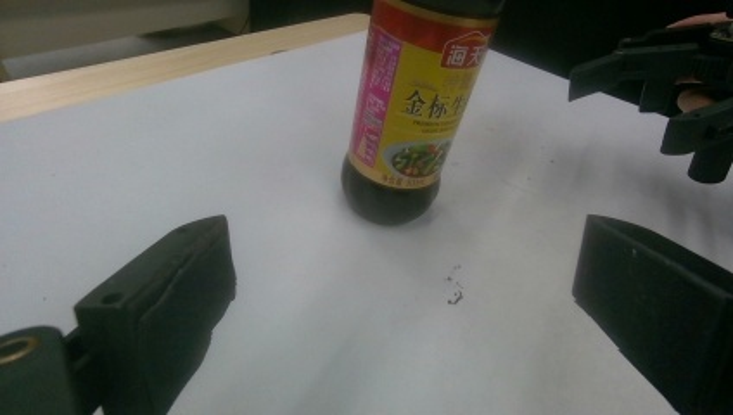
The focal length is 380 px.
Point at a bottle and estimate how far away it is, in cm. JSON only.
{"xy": [429, 38], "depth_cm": 16.4}
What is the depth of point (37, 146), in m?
0.25
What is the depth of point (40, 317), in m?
0.17
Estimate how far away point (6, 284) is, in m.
0.18
